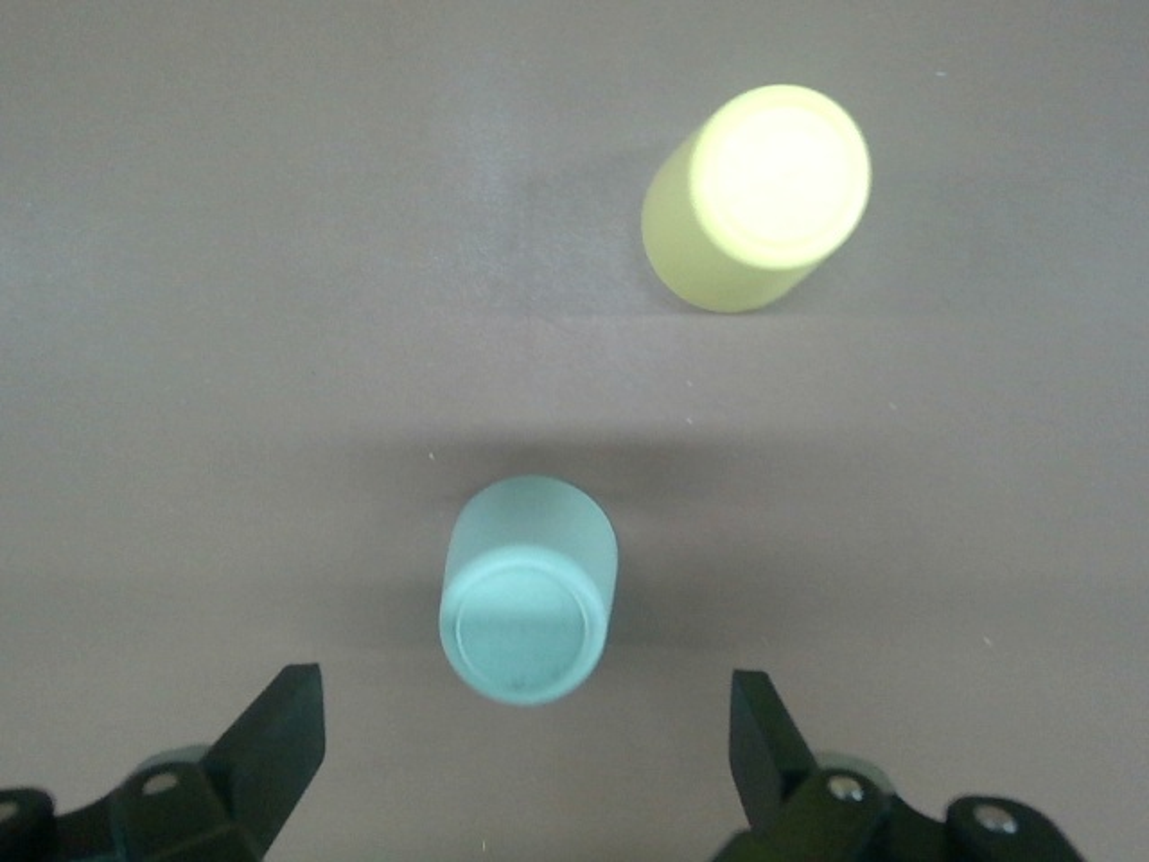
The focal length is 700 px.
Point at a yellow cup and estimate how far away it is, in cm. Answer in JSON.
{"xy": [760, 196], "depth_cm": 21.5}
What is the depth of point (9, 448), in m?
0.308
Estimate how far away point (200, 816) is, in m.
0.100
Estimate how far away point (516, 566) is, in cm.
22.4
